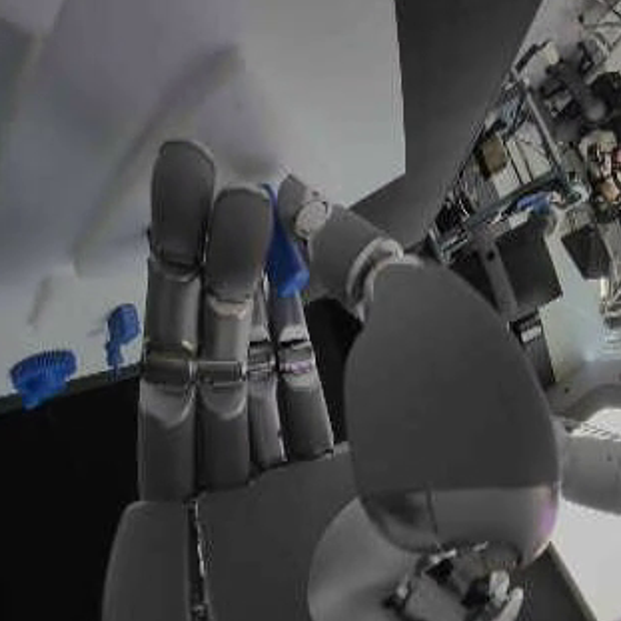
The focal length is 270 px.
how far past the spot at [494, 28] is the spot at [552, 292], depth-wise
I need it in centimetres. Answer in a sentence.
From the camera, the spot at [552, 292] is more distant than the spot at [494, 28] by 71.3cm.
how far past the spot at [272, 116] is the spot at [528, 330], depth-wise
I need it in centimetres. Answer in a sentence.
From the camera, the spot at [528, 330] is more distant than the spot at [272, 116] by 235.5cm.
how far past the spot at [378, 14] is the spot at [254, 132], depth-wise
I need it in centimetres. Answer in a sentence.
From the camera, the spot at [254, 132] is more distant than the spot at [378, 14] by 2.8cm.
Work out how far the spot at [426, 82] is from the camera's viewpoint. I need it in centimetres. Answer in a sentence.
From where the picture was taken, the spot at [426, 82] is about 10.7cm away.
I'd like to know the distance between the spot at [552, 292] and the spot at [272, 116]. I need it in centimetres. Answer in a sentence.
A string stretched from the spot at [552, 292] to the spot at [272, 116] would measure 119.8cm.
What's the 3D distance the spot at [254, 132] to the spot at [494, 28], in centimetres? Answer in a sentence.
The vector from the spot at [254, 132] to the spot at [494, 28] has a length of 11.9cm.
